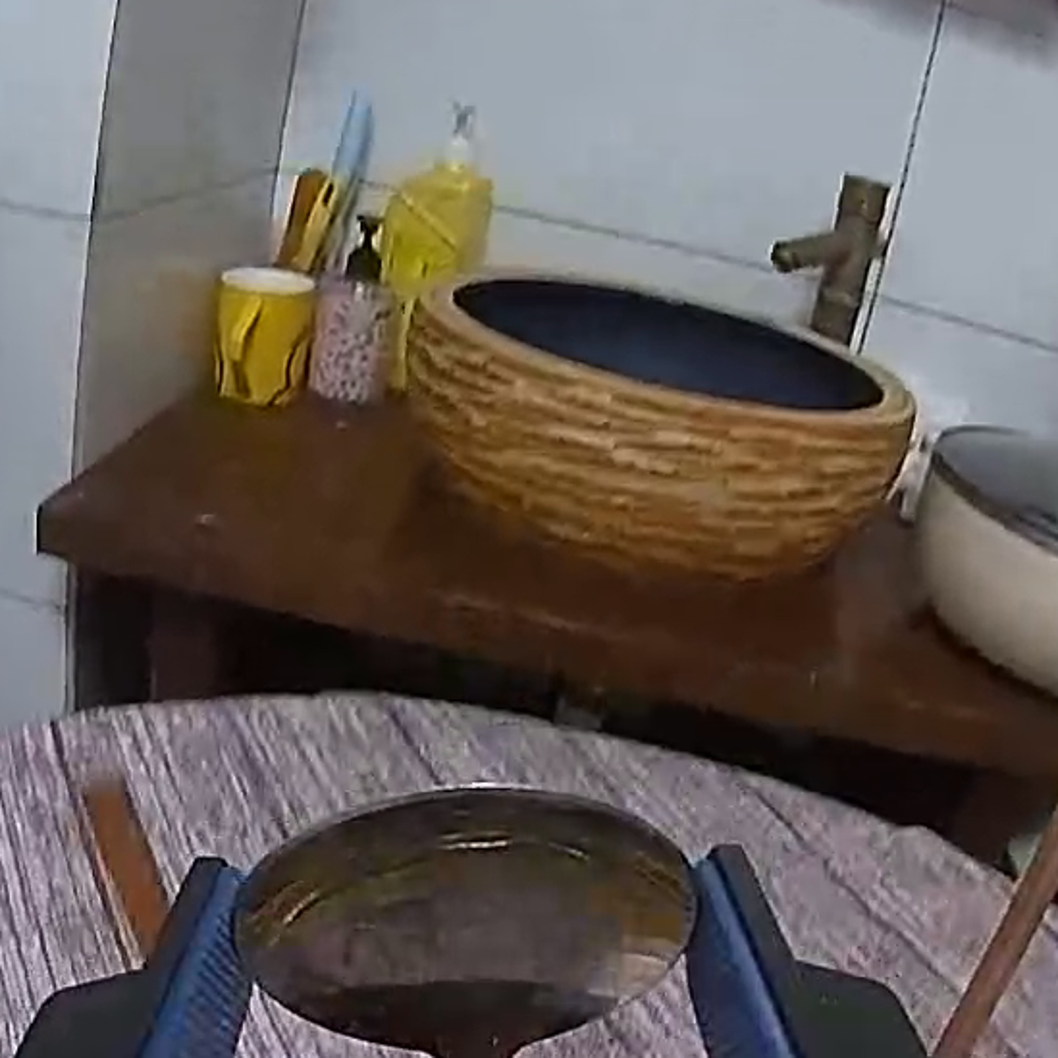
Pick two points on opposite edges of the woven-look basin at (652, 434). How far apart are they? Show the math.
Real span ≈ 33.9 cm
Edges: (409, 374), (890, 485)
Span in the image = √((890 - 409)² + (485 - 374)²) = 494 px
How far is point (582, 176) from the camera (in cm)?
105.6
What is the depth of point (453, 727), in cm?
59.0
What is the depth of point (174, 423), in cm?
93.1
